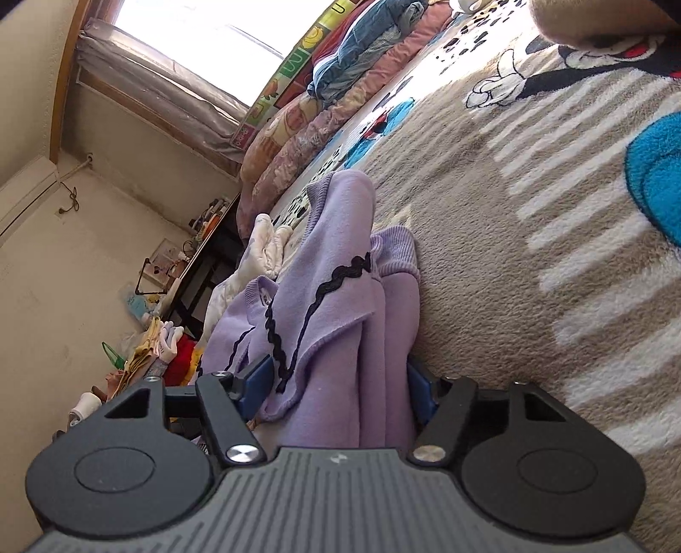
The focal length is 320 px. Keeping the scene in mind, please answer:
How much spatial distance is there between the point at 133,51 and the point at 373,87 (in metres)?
1.505

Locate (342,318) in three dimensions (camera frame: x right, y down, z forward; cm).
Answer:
(0.2, 1.1, 11.3)

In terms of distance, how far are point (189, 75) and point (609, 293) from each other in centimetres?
193.4

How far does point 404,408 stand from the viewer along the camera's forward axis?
10.7 cm

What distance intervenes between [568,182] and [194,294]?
2290 millimetres

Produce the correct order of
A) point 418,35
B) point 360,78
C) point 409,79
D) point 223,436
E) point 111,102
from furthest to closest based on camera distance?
point 111,102 > point 360,78 > point 418,35 > point 409,79 > point 223,436

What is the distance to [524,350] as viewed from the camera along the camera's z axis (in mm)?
99

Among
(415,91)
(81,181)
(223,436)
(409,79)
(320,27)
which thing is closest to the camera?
(223,436)

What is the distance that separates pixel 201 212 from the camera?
212.7 cm

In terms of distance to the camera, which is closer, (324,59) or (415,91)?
(415,91)

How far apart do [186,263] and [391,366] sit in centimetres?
208.0

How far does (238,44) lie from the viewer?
1.243 metres

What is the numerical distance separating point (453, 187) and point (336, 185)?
0.089 m

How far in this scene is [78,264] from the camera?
163.9 cm

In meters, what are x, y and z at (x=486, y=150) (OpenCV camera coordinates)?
(0.104, -0.095, 0.189)

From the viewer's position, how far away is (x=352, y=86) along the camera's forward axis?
0.945 metres

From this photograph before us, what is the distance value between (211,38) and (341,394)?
6.206ft

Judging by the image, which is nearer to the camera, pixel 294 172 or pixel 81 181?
pixel 294 172

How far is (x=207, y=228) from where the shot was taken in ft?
5.598

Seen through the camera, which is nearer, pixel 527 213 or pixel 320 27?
pixel 527 213

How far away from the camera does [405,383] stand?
4.41 inches

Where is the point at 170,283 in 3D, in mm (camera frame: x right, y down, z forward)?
(-1106, -32, 1907)

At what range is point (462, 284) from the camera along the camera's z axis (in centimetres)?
14.8
